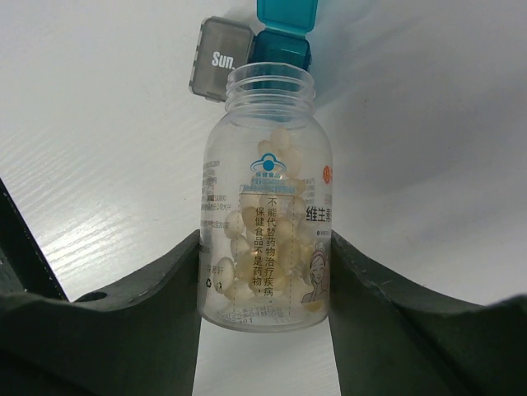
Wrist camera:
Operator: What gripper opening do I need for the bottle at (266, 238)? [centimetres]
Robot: Approx. 4.8 centimetres
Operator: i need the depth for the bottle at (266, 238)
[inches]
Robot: Approx. 4.2 inches
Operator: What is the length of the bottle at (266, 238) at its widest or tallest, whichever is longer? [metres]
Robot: Approx. 0.092 metres
